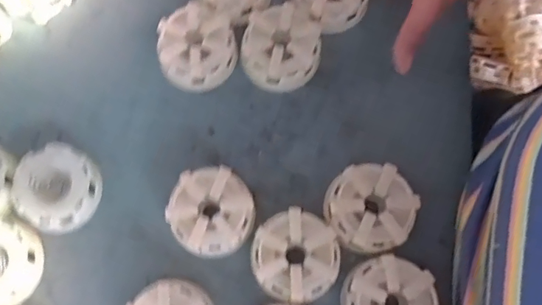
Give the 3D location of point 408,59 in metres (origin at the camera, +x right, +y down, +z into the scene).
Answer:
(0.106, -0.072, 0.370)

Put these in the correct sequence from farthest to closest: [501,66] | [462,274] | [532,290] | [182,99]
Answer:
1. [501,66]
2. [182,99]
3. [462,274]
4. [532,290]

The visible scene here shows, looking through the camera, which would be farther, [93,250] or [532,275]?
[93,250]

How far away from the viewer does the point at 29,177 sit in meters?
0.356

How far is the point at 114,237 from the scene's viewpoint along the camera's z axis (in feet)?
1.204

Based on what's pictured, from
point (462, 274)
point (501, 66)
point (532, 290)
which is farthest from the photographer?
point (501, 66)

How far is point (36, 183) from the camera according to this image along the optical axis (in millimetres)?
355

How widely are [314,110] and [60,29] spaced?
241mm

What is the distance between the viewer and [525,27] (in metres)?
0.756

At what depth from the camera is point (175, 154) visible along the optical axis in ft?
1.278

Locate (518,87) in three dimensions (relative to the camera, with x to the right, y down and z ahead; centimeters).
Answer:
(39.2, -10.3, 76.8)

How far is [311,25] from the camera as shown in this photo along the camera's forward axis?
0.394 m

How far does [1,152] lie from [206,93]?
0.175m

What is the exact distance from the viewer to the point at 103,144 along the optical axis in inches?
15.32

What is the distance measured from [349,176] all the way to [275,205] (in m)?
0.063

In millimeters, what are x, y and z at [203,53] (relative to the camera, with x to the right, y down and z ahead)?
(-56, -82, 381)

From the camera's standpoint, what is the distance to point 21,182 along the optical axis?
35.7 centimetres

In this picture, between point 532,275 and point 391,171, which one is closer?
point 532,275

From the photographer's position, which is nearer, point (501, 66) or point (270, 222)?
point (270, 222)

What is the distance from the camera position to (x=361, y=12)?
41.0 centimetres

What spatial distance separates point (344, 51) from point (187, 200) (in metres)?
0.188

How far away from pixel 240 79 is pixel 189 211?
0.126m

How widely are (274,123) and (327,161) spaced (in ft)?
0.178
